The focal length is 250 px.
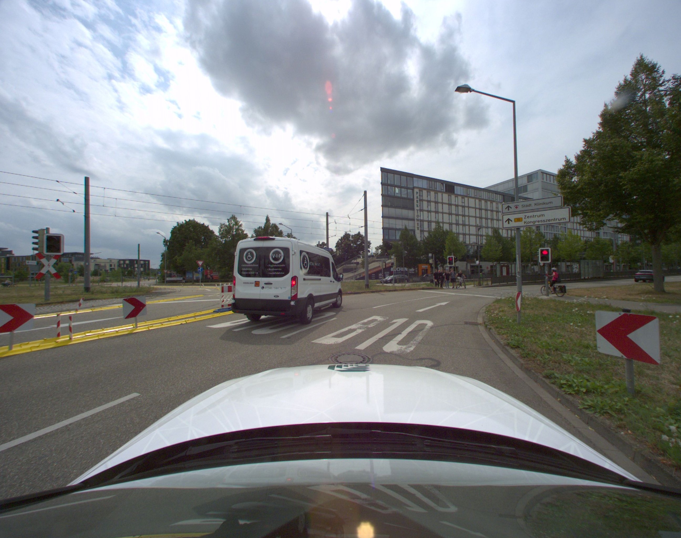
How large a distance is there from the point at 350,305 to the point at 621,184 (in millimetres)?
17183

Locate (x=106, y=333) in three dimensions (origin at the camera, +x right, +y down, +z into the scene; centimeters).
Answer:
(-601, 164, 641)

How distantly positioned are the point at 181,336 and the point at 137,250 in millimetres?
22449

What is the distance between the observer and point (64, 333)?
664cm

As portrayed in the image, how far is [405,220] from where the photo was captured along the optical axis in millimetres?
69738

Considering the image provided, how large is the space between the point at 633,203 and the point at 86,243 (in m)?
35.9

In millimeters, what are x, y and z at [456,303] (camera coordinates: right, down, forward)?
(5729, 1823, 13105)

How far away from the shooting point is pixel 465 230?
262ft

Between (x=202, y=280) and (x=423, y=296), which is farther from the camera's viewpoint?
(x=202, y=280)

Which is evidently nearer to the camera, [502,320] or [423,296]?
[502,320]

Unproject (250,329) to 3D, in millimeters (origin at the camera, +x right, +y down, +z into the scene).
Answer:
(-2669, 1717, 7183)

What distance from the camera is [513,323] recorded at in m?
6.84

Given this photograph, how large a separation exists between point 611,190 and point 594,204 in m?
4.50

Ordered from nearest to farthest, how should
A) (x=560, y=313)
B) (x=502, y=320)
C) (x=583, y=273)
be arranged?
(x=502, y=320)
(x=560, y=313)
(x=583, y=273)

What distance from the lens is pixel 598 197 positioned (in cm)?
1502

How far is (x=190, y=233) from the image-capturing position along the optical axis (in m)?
63.2

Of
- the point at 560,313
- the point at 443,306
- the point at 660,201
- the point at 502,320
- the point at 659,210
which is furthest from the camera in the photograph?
the point at 659,210

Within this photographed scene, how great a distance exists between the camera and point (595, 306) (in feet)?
35.9

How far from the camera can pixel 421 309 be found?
1076 centimetres

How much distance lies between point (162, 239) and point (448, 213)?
3009 inches

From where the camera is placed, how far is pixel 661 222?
1518cm

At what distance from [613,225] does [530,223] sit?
13.3 metres

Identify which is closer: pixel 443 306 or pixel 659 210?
pixel 443 306
